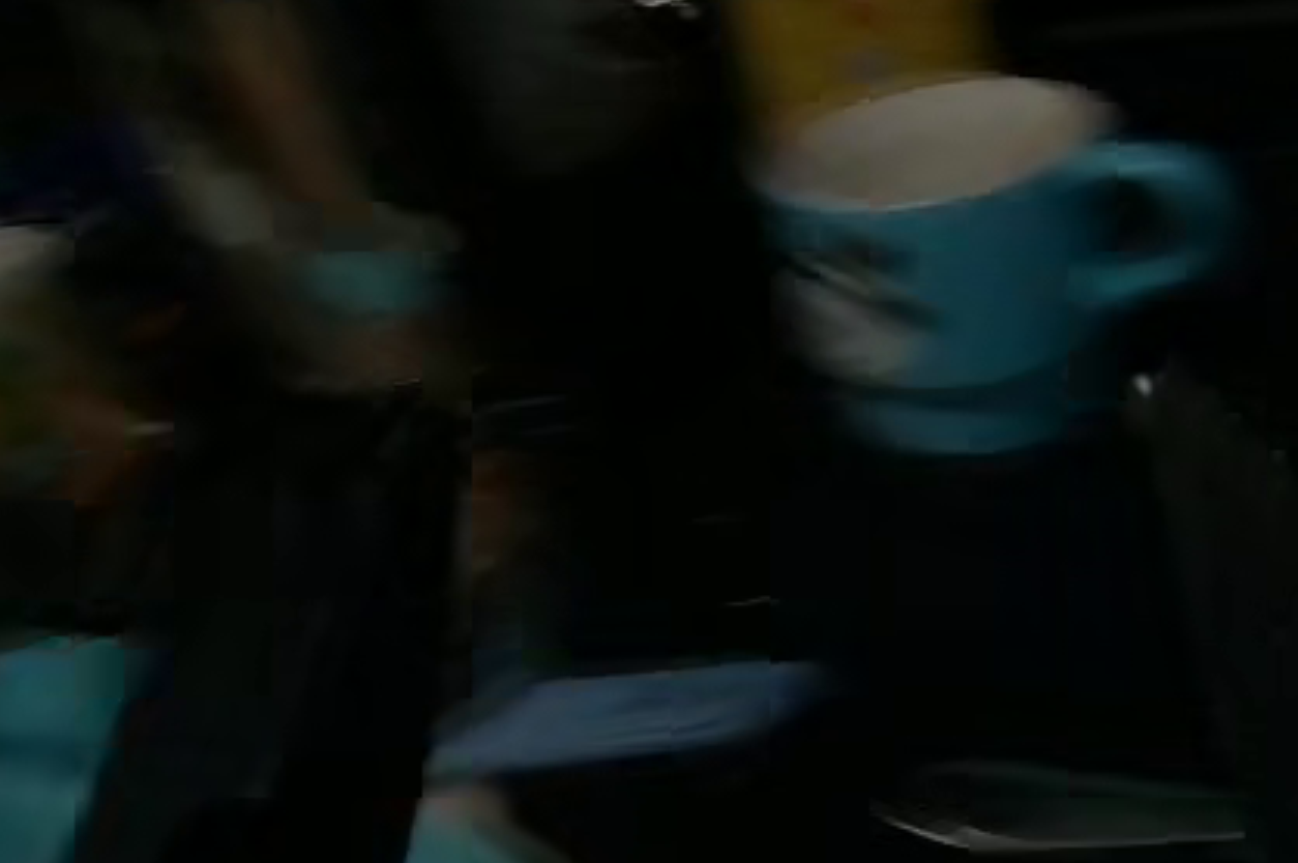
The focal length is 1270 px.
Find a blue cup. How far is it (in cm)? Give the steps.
Pixel: (957, 280)
Endpoints: (791, 304), (1235, 212)
Size in the image = √((1235 - 791)² + (304 - 212)²) = 453 px
Physical size ≈ 11.8 cm
Distance from the camera = focal length × physical size / size in the image = 1270 × 11.8 / 453 = 33.1 cm
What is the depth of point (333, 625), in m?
0.076
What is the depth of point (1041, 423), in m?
0.327
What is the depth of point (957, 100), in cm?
36.5
